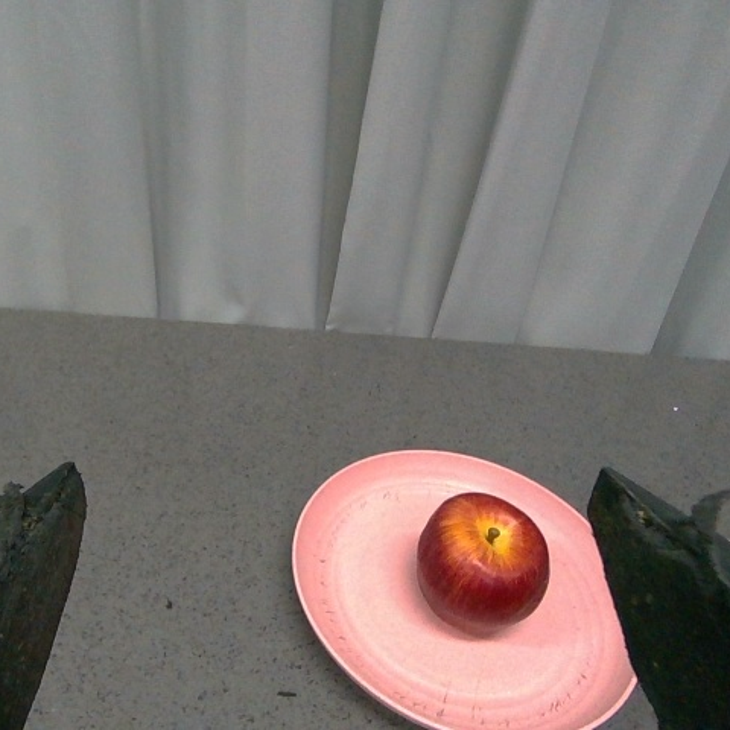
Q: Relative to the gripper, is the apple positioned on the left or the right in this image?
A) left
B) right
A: B) right
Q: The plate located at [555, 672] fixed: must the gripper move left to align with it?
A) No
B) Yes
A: A) No
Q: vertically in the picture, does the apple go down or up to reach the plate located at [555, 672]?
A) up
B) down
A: B) down
